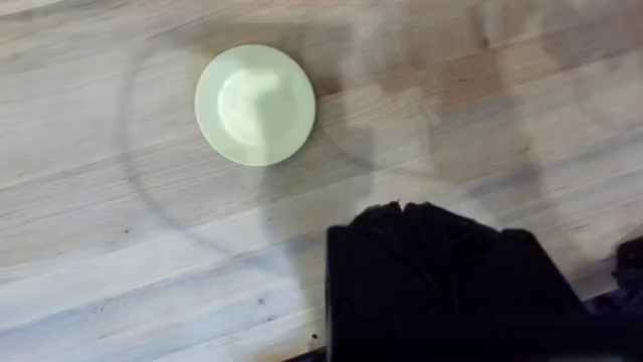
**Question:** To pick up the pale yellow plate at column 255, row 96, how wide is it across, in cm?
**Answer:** Roughly 11.5 cm

